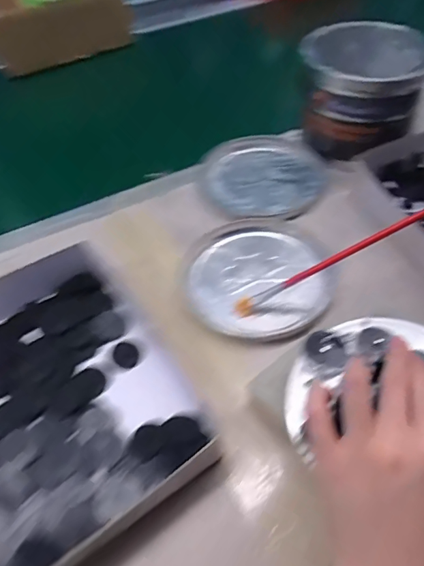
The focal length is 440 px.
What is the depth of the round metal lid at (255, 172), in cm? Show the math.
Edges: (198, 177), (327, 177)
Actual span: about 13.7 cm
Span in the image = 327 - 198 = 129 px
Depth = focal length * actual span / span in the image = 440 * 13.7 / 129 = 46.7 cm
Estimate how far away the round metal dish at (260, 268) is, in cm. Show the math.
Edges: (183, 280), (335, 280)
Actual span: about 13.1 cm
Span in the image = 335 - 183 = 152 px
Depth = focal length * actual span / span in the image = 440 * 13.1 / 152 = 37.9 cm
